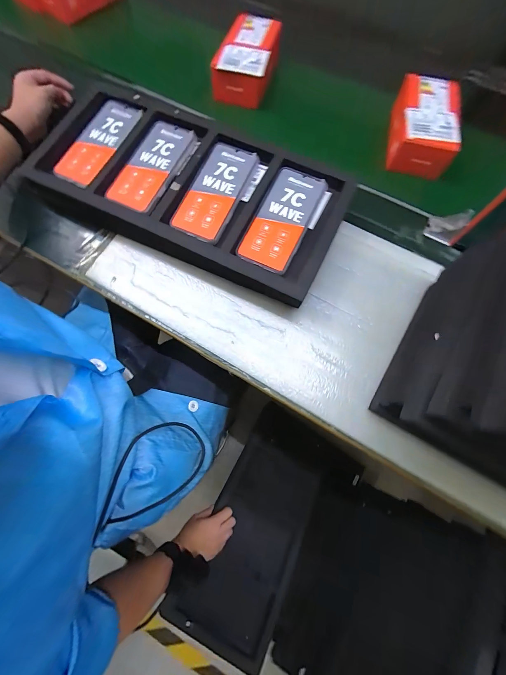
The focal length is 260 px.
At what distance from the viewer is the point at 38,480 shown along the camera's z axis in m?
0.193

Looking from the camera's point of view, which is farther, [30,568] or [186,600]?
[186,600]

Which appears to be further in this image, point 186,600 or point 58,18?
point 58,18

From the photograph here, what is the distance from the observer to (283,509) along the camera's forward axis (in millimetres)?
645

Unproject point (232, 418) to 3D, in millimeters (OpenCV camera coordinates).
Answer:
(-63, 248, 814)

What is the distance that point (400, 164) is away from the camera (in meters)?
0.477

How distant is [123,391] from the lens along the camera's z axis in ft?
1.104

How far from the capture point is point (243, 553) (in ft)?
1.896

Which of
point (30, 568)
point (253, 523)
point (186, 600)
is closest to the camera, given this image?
point (30, 568)

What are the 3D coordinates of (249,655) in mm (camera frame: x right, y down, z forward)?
(-7, 602, 501)

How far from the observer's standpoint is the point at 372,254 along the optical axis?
1.396 feet

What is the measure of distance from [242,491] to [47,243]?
0.661m

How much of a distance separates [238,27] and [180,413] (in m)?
0.780

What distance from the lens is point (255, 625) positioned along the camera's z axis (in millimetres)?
515

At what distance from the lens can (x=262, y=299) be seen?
1.365 ft

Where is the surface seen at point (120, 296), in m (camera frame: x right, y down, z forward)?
(-0.212, -0.066, 0.424)

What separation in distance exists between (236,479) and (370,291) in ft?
1.766

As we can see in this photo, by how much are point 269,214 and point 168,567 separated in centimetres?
59.1

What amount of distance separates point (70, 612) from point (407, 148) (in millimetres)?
707

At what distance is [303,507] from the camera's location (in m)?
0.649

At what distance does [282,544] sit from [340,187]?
2.396 feet

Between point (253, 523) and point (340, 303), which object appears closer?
point (340, 303)

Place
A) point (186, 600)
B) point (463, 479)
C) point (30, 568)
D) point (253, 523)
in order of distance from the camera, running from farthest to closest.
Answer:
point (253, 523) > point (186, 600) > point (463, 479) > point (30, 568)
